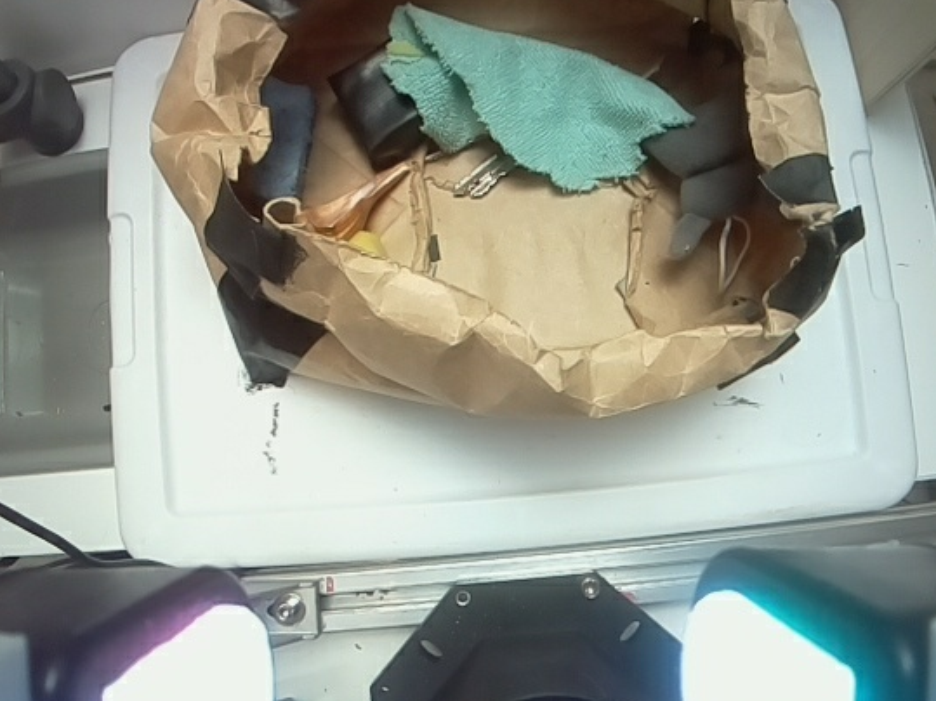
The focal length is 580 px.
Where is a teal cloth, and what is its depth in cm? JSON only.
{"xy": [566, 113], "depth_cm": 29.0}
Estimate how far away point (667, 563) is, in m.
0.29
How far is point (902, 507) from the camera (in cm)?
29.3
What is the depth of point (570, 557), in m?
0.29
